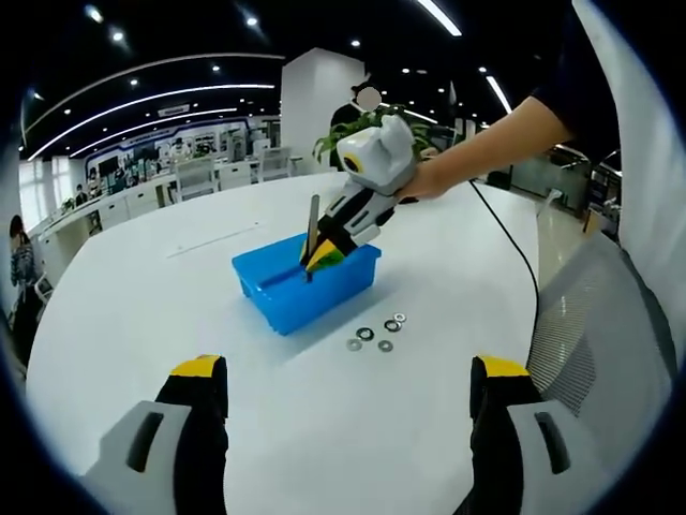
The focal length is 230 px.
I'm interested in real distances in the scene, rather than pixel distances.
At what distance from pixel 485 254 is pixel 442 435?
0.391 meters

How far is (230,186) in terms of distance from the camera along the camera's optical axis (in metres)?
2.316

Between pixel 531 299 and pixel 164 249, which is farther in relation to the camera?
pixel 164 249

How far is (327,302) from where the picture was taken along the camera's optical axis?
10.26 inches

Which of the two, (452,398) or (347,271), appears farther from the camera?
(347,271)

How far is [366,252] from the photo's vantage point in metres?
0.299

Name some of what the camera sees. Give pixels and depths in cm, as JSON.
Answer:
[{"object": "thin metal tweezers", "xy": [314, 220], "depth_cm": 25.8}]

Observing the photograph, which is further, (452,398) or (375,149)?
(375,149)

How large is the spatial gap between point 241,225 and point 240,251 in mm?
147

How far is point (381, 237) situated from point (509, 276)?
27.6 cm

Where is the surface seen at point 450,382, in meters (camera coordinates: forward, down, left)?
(0.178, 0.119, -0.099)

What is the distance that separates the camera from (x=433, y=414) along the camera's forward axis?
5.88 inches

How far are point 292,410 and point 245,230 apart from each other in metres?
0.434

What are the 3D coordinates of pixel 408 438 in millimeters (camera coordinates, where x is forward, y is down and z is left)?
(132, 143, -48)

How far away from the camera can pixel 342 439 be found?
0.439 feet

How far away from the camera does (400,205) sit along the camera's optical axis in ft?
2.305

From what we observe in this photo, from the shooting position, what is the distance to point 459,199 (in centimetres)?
89.5

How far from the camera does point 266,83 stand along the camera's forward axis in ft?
11.978
